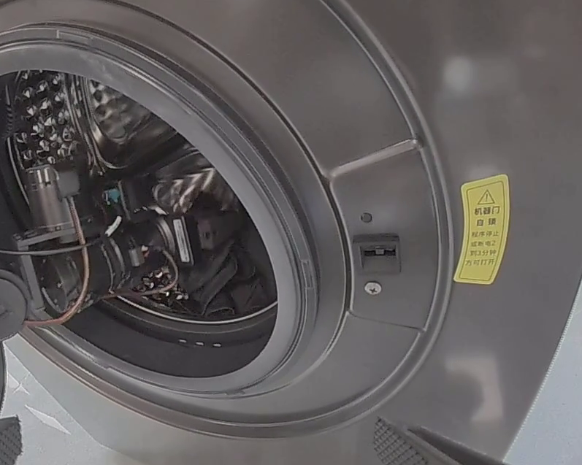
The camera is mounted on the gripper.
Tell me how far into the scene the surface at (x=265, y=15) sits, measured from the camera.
13.0 cm
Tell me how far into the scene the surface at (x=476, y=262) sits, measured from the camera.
16.7 cm
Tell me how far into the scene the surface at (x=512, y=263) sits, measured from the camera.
16.3 cm
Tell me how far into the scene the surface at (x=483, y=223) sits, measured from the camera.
15.6 cm
